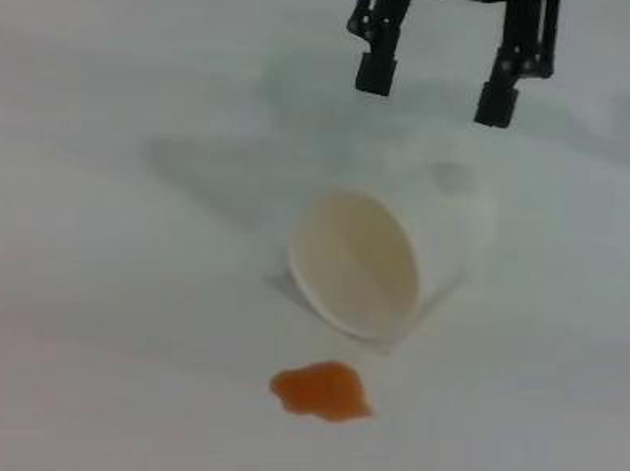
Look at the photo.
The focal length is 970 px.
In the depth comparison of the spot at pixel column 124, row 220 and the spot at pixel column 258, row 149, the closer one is the spot at pixel column 124, row 220.
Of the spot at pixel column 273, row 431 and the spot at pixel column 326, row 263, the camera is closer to the spot at pixel column 273, row 431.
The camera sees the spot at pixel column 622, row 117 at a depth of 0.66 m.
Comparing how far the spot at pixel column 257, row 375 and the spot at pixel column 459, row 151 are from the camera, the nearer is the spot at pixel column 257, row 375.
